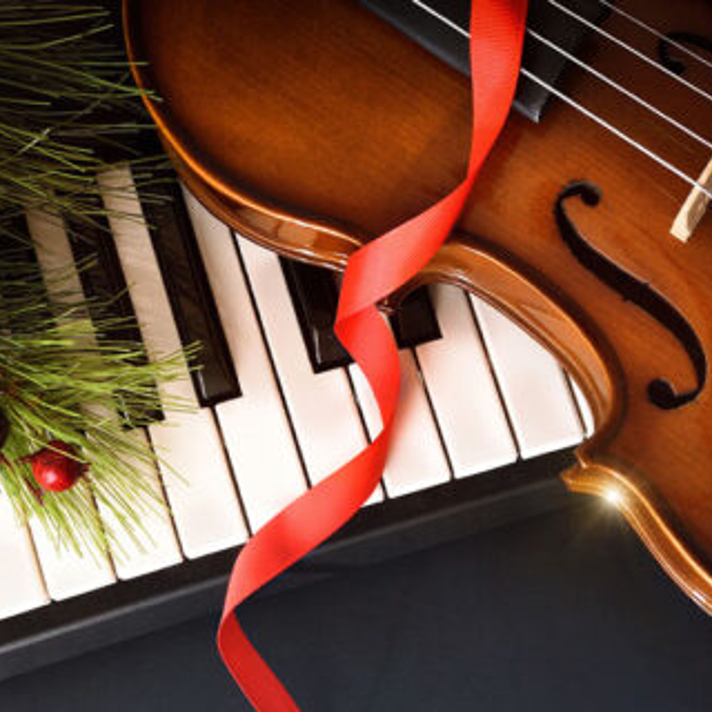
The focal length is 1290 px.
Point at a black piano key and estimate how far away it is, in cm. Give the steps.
Location: (190, 292)
Opposite edges: (156, 185), (221, 401)
Apparent size = sqrt((221 - 156)^2 + (401 - 185)^2) = 226 px
True size ≈ 7.7 cm
Distance from the camera = focal length * true size / apparent size = 1290 * 7.7 / 226 = 44.0 cm
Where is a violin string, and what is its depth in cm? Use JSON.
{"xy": [701, 141], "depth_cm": 40.6}
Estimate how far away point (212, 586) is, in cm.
43.7
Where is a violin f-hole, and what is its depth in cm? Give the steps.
Location: (635, 297)
Opposite edges: (561, 190), (697, 397)
Apparent size = sqrt((697 - 561)^2 + (397 - 190)^2) = 248 px
True size ≈ 7.8 cm
Distance from the camera = focal length * true size / apparent size = 1290 * 7.8 / 248 = 40.6 cm
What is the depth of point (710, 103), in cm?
41.9
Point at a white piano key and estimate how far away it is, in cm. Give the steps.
Location: (176, 430)
Opposite edges: (114, 172), (216, 550)
Apparent size = sqrt((216 - 114)^2 + (550 - 172)^2) = 392 px
True size ≈ 13.2 cm
Distance from the camera = focal length * true size / apparent size = 1290 * 13.2 / 392 = 43.4 cm
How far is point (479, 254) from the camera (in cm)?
40.9
